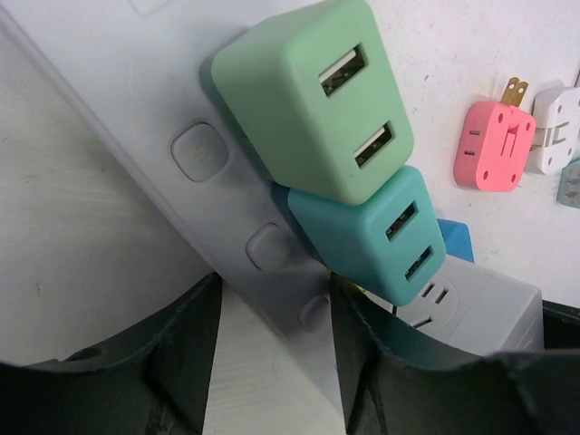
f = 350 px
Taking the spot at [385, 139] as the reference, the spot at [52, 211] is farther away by 0.021 m.
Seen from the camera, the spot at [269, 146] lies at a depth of 0.095 m.
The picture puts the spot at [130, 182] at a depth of 0.121 m.
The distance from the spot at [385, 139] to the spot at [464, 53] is 0.157 m.
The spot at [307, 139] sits 0.080 m from the camera.
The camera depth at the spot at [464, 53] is 0.204 m.
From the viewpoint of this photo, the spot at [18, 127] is 0.100 m away.
